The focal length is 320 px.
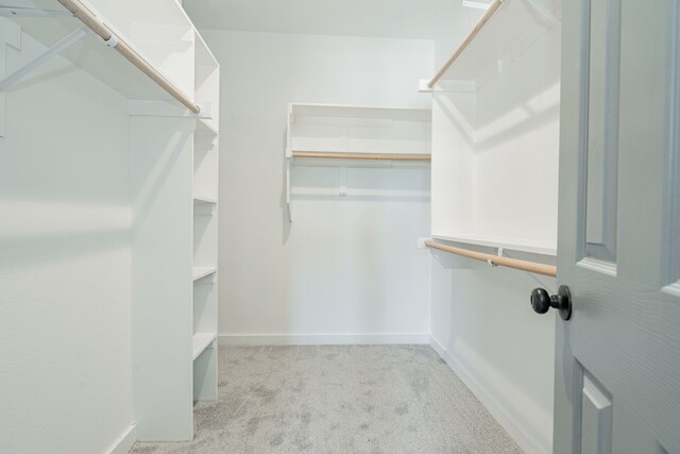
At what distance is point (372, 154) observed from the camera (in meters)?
2.25

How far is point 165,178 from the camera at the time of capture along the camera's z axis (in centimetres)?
142

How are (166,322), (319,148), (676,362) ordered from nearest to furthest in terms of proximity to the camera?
(676,362)
(166,322)
(319,148)

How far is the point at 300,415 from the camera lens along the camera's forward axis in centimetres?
163

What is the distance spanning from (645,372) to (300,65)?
2611 mm

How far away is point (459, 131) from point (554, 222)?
2.75ft

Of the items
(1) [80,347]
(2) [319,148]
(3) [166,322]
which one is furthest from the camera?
(2) [319,148]

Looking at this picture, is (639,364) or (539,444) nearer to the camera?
(639,364)

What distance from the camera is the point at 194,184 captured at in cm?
174

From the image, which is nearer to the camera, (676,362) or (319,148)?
(676,362)

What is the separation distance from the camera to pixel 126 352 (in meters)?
1.39

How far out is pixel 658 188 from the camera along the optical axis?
1.34ft

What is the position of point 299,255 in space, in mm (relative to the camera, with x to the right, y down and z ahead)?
(-318, 223, 2510)

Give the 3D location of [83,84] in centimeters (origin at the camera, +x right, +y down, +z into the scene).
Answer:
(-91, -50, 114)

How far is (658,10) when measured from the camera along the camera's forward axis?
1.36 feet

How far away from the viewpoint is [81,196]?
113cm

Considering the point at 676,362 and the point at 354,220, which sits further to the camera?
the point at 354,220

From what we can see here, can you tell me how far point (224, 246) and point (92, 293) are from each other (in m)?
1.29

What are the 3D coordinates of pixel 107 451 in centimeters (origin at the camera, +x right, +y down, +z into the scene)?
(-91, 88, 126)

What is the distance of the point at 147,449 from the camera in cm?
139

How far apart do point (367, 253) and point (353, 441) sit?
1.33m

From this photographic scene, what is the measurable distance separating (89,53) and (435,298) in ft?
7.81

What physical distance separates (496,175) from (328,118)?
129 cm
